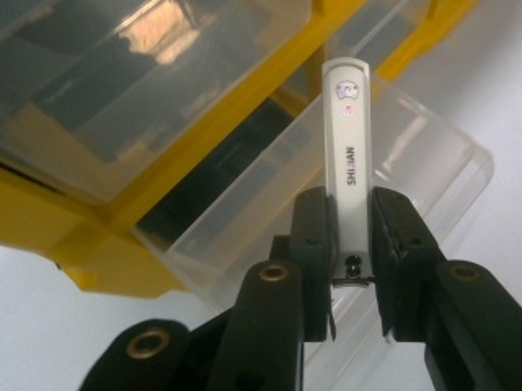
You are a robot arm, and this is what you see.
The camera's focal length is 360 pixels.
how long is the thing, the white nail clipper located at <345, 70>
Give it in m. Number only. 0.063
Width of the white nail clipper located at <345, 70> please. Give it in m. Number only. 0.013
